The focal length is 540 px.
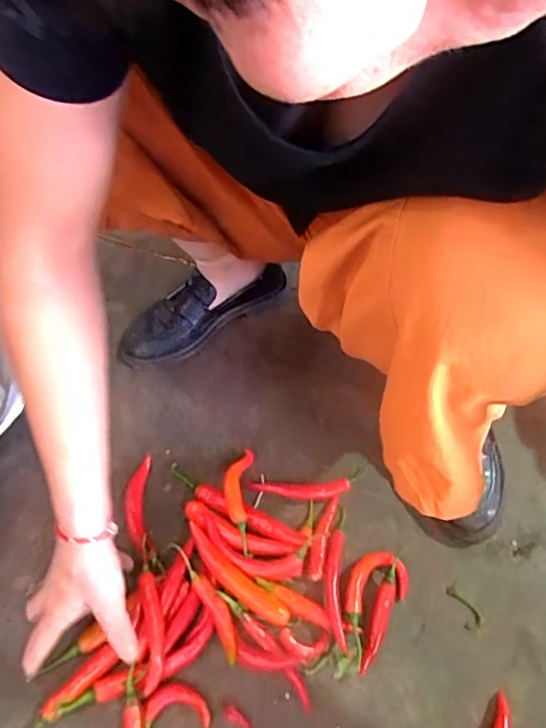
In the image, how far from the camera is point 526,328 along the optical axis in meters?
0.233

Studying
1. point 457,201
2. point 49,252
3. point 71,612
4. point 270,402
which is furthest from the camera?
point 270,402

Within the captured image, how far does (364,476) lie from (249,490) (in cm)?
12.9

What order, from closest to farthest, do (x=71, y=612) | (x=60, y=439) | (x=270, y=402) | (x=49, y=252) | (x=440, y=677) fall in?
(x=49, y=252) → (x=60, y=439) → (x=71, y=612) → (x=440, y=677) → (x=270, y=402)

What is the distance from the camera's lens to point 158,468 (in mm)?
613

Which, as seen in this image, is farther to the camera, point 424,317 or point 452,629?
point 452,629

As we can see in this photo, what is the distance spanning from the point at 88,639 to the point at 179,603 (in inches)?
3.48

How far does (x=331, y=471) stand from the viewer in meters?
0.617

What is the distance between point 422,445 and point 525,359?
0.081m

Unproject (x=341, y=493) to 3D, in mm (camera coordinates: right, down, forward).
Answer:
(74, 141, 590)

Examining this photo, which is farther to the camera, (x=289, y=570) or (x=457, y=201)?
(x=289, y=570)

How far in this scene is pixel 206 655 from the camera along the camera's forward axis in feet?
1.651

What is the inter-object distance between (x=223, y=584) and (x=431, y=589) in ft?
0.679

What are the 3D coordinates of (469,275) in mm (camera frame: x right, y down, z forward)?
(83, -37, 229)

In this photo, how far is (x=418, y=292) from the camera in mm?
240

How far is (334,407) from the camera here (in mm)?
672

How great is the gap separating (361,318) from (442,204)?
8.5 cm

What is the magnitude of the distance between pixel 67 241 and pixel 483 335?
0.871 ft

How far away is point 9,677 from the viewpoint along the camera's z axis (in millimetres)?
501

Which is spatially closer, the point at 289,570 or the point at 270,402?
the point at 289,570

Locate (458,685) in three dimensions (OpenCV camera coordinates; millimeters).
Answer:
(171, 296, 500)

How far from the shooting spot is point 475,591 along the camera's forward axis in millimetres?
541

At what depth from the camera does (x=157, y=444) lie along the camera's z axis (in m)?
0.629
